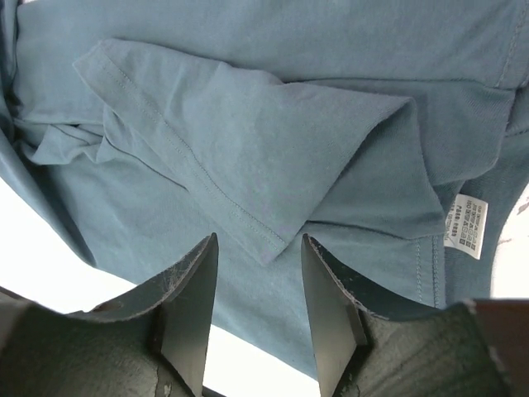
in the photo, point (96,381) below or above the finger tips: Below
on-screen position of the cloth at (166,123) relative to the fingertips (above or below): Above
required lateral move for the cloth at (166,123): Left
